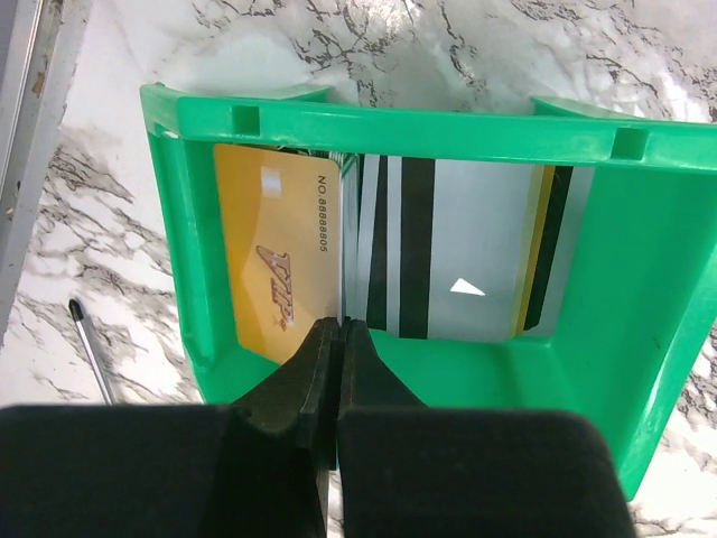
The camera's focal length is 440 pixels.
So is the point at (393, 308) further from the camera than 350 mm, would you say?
no
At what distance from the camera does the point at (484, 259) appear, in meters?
0.187 m
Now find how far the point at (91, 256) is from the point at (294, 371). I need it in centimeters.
18.1 cm
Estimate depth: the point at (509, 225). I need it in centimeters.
17.9 cm
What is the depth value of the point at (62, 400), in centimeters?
27.4 cm
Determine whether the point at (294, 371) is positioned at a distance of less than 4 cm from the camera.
no
